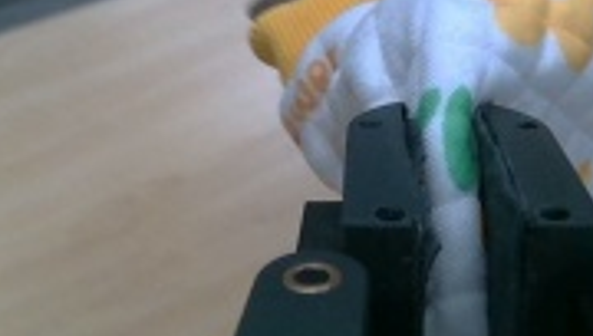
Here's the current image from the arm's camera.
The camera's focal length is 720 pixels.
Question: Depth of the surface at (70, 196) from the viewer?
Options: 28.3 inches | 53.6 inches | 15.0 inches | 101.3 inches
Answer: 15.0 inches

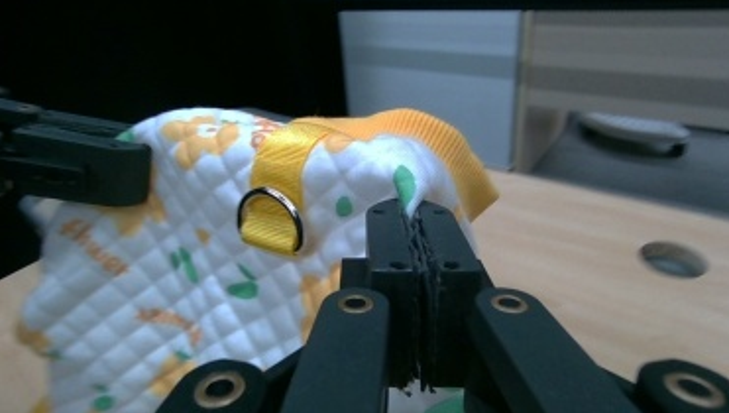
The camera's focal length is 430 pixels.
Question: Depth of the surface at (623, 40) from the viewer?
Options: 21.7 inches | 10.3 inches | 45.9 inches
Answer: 45.9 inches

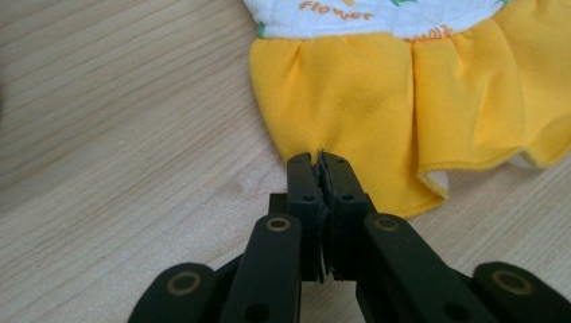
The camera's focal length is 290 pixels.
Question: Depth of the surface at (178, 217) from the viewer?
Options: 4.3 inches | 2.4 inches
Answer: 4.3 inches

